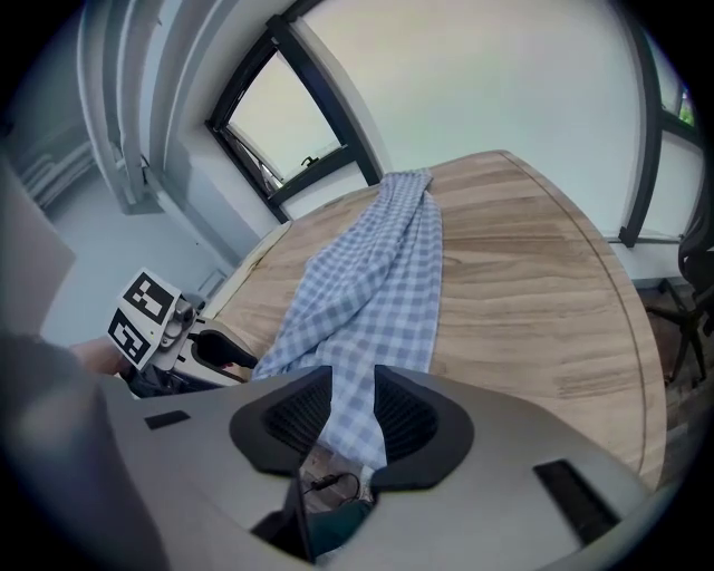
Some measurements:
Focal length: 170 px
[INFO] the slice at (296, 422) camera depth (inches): Not in frame
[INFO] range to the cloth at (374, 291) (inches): 8.7
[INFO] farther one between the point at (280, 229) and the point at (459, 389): point at (280, 229)
